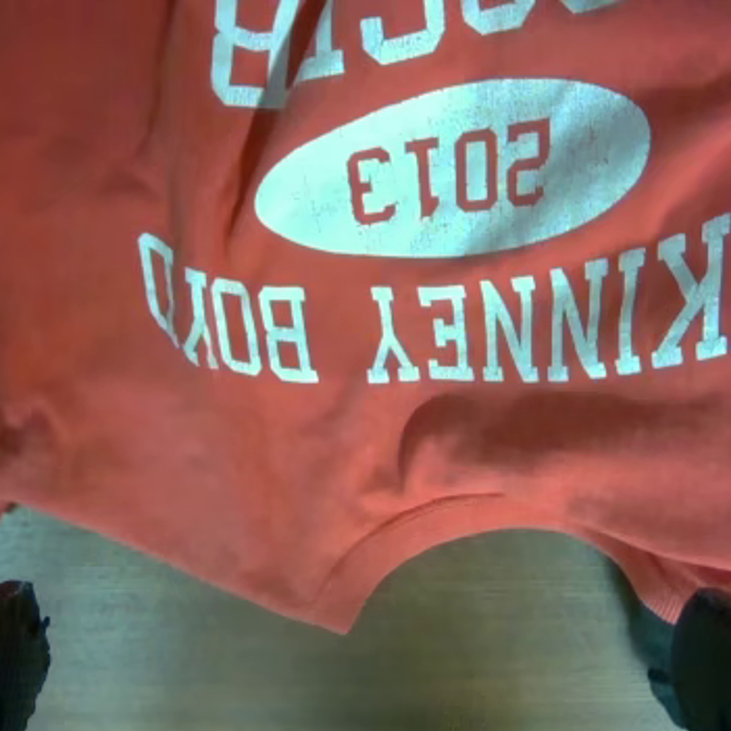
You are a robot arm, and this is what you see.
1. Find the left/right offset of the fabric seen at x=371, y=280 relative to the tips of the gripper. Use a full sentence.
The arm's lateral step to align the jaws with the fabric seen at x=371, y=280 is 0.4 centimeters right.
2. How much more forward travel do the fingers need to be level with the fabric seen at x=371, y=280? Use a full sentence.
In the gripper's forward direction, the gap from the tips to the fabric seen at x=371, y=280 measures 17.7 centimeters.
